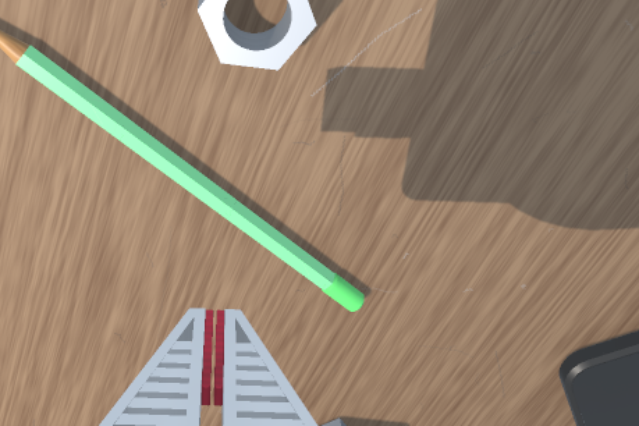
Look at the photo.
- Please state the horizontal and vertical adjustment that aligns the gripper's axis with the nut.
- right by 13 millimeters and up by 37 millimeters
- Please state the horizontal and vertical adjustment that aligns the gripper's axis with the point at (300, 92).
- right by 22 millimeters and up by 19 millimeters
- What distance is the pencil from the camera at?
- 193 millimeters
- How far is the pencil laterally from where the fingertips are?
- left by 14 millimeters
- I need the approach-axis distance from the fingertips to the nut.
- 63 millimeters
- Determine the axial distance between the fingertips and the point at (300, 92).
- 72 millimeters
